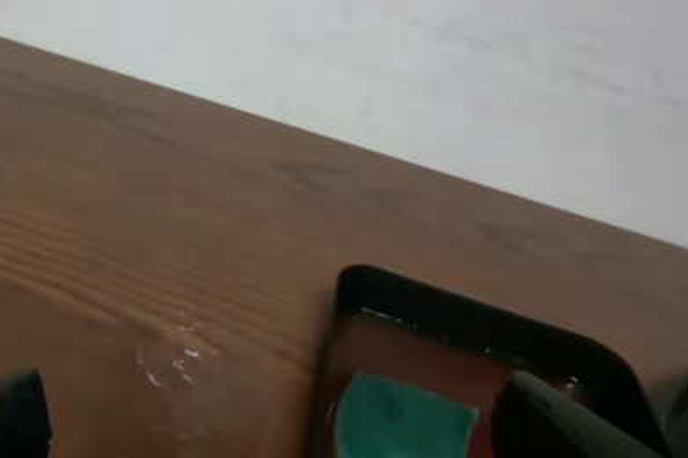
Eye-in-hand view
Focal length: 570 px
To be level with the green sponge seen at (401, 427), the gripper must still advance 12.3 centimetres.
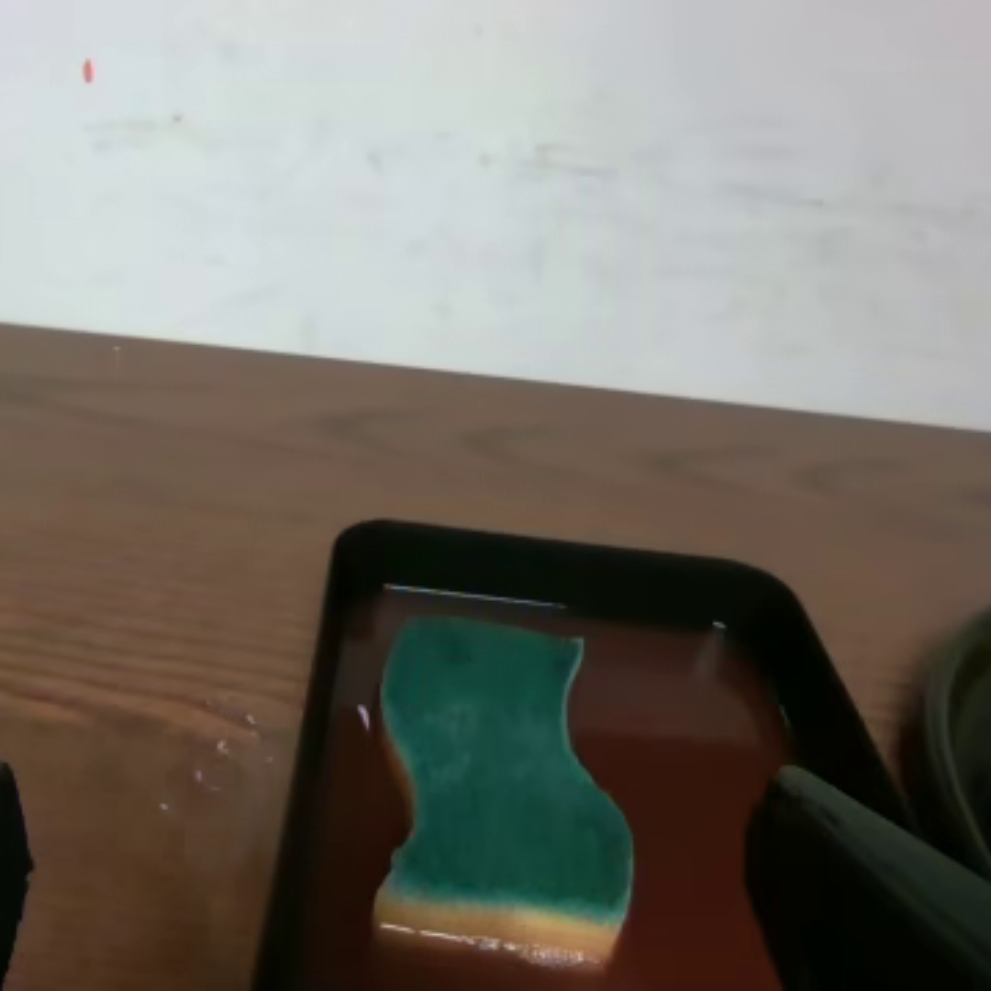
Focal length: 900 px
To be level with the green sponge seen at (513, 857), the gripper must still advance 11.1 centimetres.
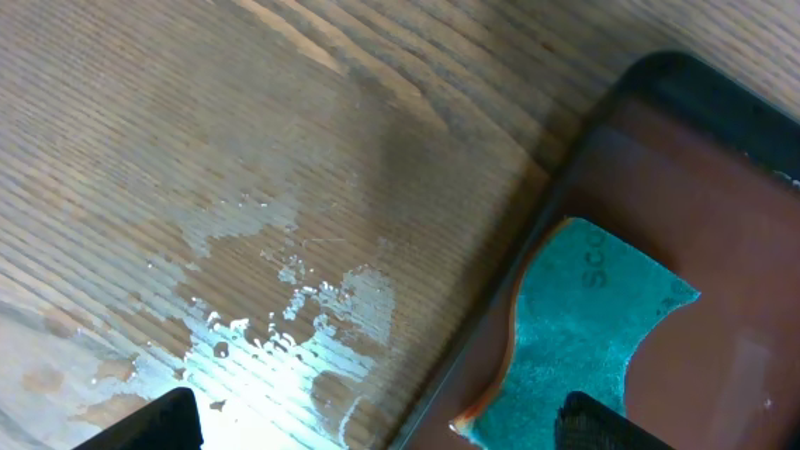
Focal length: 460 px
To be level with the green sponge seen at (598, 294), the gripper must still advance 10.6 centimetres.
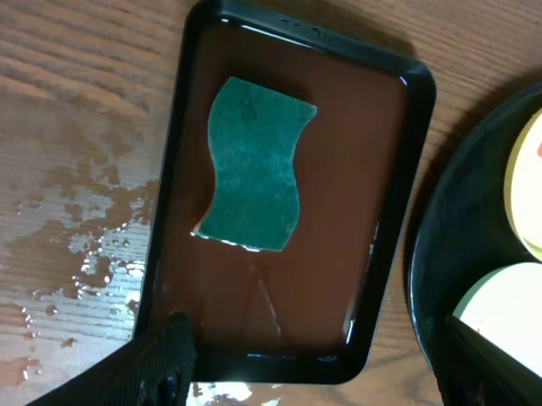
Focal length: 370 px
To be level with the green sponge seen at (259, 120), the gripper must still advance 18.7 centimetres.
